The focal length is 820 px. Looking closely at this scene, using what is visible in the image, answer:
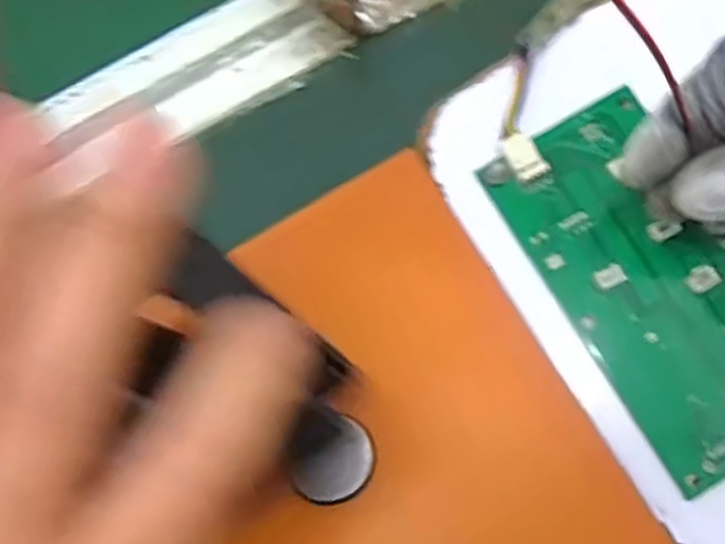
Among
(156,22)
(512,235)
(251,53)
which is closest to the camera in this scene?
(512,235)

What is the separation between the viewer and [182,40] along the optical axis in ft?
1.140

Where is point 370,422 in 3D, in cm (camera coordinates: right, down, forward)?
(0.3, 5.0, 27.2)

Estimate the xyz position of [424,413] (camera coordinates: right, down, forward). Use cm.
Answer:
(2.1, 4.8, 27.3)

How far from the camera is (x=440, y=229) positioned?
11.35 inches

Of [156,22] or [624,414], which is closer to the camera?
[624,414]

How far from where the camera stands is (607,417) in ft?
0.880

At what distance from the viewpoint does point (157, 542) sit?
0.509 ft

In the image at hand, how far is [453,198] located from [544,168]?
34 mm

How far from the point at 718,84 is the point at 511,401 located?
4.65 inches

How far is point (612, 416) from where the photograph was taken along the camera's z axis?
26.8 centimetres

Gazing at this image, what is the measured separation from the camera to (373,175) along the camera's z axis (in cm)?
29.5

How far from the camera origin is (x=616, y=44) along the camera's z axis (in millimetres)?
300

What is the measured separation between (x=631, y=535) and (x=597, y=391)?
48 millimetres

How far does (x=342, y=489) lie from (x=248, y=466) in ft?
0.382

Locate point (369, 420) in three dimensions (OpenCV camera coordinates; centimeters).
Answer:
(0.3, 4.9, 27.2)

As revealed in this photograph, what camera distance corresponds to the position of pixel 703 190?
0.240 meters

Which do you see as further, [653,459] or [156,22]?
[156,22]

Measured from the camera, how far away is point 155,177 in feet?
0.533

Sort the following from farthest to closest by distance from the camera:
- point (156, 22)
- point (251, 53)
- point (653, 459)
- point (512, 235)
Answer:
1. point (156, 22)
2. point (251, 53)
3. point (512, 235)
4. point (653, 459)

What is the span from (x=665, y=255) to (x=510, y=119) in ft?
0.240

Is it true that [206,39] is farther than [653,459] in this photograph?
Yes

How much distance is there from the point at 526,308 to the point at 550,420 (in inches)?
1.55
